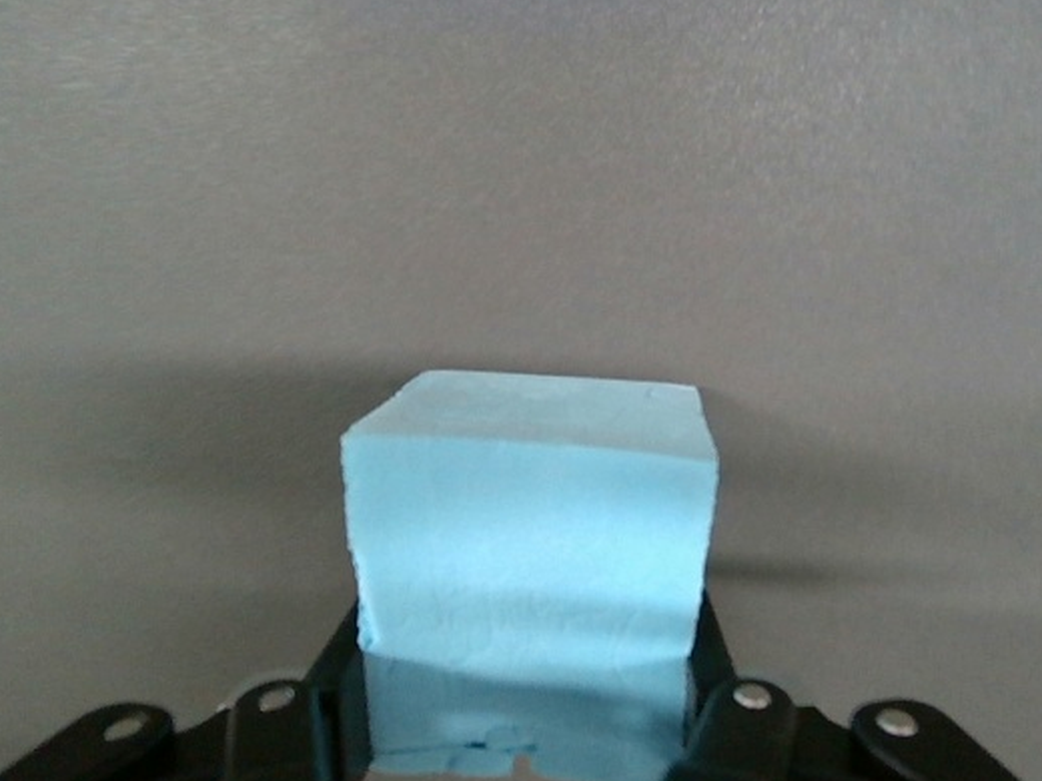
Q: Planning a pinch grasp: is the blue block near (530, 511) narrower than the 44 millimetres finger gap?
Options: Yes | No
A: No
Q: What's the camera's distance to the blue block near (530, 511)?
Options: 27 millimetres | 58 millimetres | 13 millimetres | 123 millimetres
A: 123 millimetres
